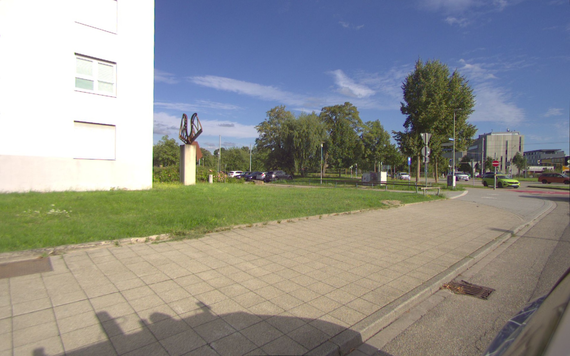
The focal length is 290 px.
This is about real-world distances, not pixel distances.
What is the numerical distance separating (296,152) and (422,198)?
1338 inches

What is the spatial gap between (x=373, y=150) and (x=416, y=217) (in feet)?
165

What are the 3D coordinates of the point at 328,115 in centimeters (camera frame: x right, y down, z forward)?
(974, -1171, 6113)

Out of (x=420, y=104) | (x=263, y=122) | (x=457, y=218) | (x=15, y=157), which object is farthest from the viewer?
(x=263, y=122)

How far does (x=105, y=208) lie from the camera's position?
25.2ft

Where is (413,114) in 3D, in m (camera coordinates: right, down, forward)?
(12.54, -5.47, 27.92)

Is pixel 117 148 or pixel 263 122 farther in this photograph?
pixel 263 122

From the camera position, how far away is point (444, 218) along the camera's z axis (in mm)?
9015

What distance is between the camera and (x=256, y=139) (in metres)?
58.9

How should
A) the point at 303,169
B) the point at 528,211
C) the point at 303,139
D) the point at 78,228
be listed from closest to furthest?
the point at 78,228 < the point at 528,211 < the point at 303,139 < the point at 303,169

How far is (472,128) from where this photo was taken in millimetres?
37025

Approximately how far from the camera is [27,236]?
484 cm

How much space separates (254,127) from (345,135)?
18566 mm

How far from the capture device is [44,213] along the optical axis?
689cm

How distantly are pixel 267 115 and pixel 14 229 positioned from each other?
52.3 m

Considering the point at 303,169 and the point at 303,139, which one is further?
the point at 303,169

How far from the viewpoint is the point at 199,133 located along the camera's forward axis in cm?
1706

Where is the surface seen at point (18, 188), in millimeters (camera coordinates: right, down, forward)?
(-9767, 507, 10977)

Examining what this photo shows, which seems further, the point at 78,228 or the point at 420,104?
the point at 420,104

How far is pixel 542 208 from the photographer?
42.0 ft

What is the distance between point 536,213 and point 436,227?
6572mm

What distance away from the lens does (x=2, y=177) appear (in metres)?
10.7

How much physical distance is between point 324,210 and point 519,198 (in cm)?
1495
